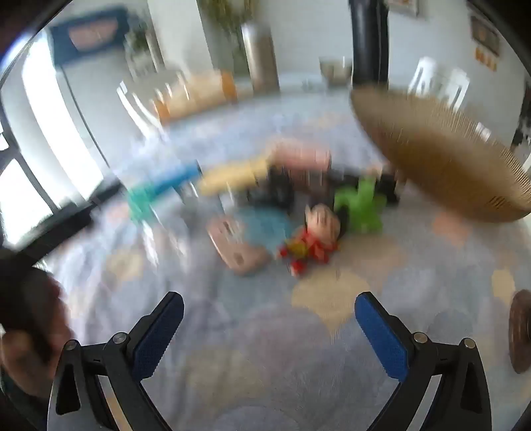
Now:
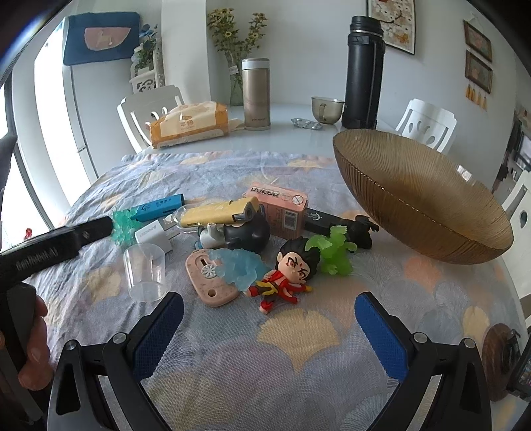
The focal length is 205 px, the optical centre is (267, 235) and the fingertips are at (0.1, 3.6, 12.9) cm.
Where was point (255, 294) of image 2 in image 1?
[285, 255]
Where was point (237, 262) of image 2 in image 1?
[263, 224]
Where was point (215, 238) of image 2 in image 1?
[238, 203]
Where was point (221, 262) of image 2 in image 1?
[246, 226]
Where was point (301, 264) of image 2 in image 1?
[330, 221]
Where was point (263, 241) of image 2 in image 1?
[289, 199]
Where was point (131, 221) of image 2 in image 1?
[147, 196]
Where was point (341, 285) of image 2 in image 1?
[372, 243]
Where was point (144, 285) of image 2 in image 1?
[168, 256]
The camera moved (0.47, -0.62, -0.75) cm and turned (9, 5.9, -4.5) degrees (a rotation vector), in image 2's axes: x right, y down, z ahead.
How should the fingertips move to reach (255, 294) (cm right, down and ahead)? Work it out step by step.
Same point in image 1: (285, 255)
Lens distortion: small
Corrected for the turn = (285, 255) rotated by (-9, -5.9, 4.5) degrees = (261, 289)
Disparity in x = 261 - 255 = 6 px, too small to triangulate
Depth by eye ≈ 13.5 cm
Right of the camera ≈ -0.9 cm
Down from the camera ≈ 4.0 cm
From the fingertips = (right, down, depth) - fingertips = (-0.9, 4.0, 13.5) - (0.1, 3.6, 12.9) = (-1.0, 0.4, 0.6) cm
Between the fingers? yes
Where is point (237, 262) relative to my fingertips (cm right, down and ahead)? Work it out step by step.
Same point in image 1: (263, 224)
Lens distortion: small
Corrected for the turn = (263, 224) rotated by (-9, -5.9, 4.5) degrees = (241, 255)
Disparity in y = 255 - 262 = -7 px, too small to triangulate
Depth by eye ≈ 14.7 cm
Right of the camera = (x - centre x) * depth / focal length = (237 - 267) * 14.7 / 205 = -2.2 cm
Down from the camera = (y - centre y) * depth / focal length = (262 - 235) * 14.7 / 205 = 1.9 cm
From the fingertips = (right, down, depth) - fingertips = (-2.2, 1.9, 14.7) - (0.1, 3.6, 12.9) = (-2.3, -1.7, 1.8) cm
Between the fingers? no
